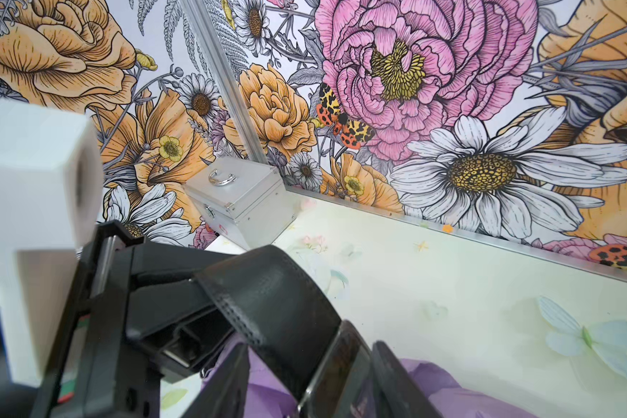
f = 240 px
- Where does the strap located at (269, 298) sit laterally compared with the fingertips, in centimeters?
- Left 1.8 centimeters
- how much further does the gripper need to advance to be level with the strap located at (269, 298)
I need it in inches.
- 0.6 inches
